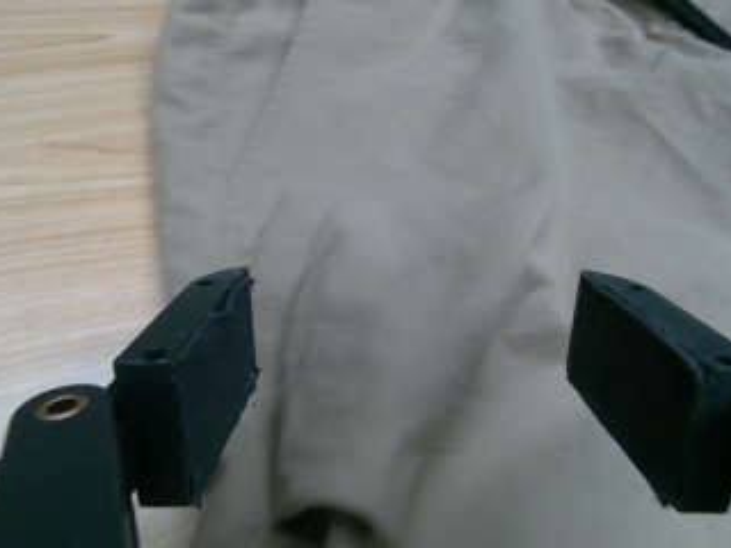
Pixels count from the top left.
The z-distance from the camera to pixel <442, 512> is five inches.
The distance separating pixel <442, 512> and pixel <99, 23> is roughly nine inches.
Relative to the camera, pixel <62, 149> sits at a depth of six inches.
